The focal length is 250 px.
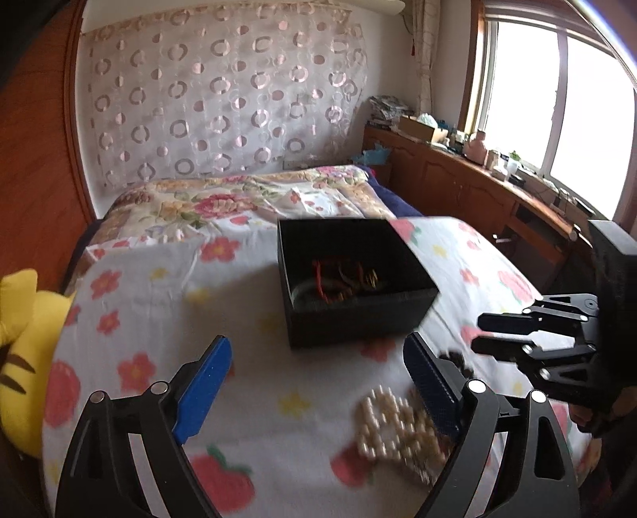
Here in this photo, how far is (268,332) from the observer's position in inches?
8.37

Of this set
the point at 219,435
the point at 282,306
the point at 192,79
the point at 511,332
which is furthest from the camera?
the point at 192,79

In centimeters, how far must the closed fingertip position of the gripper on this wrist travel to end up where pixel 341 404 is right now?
7.8

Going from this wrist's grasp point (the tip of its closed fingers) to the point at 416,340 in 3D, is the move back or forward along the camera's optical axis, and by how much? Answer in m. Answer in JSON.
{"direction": "back", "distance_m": 0.030}

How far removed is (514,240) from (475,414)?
1270 mm

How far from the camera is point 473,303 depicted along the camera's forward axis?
0.261 meters

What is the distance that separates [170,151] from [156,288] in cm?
180.7

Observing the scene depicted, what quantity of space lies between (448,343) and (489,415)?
0.187m

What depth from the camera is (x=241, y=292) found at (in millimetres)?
245

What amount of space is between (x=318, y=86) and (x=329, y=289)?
1.974 m

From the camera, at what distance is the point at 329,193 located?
3.637ft

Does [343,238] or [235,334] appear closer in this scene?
[235,334]

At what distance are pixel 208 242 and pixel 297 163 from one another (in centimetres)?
187.9

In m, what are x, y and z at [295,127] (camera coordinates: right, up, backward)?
(-0.184, 1.164, -1.740)

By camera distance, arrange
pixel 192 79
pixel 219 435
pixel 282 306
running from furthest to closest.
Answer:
pixel 192 79, pixel 282 306, pixel 219 435

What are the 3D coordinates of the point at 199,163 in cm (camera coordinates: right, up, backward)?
(-93.1, 84.7, -163.1)

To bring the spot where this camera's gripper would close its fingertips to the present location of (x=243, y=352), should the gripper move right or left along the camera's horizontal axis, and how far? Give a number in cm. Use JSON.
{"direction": "left", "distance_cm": 6.3}

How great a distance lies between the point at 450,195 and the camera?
52.98 inches

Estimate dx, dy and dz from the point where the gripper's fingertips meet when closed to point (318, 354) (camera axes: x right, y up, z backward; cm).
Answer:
(0.1, -3.6, -7.0)

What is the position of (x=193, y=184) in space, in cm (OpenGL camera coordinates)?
(-63.4, 44.1, -108.2)

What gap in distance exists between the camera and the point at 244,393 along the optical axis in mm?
165

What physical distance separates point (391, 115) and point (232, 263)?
6.687 feet

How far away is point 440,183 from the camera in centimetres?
138.8

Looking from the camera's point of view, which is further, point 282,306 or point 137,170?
point 137,170

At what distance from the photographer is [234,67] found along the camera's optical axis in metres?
1.238

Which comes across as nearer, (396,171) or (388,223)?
(388,223)

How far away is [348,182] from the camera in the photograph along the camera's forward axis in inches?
46.94
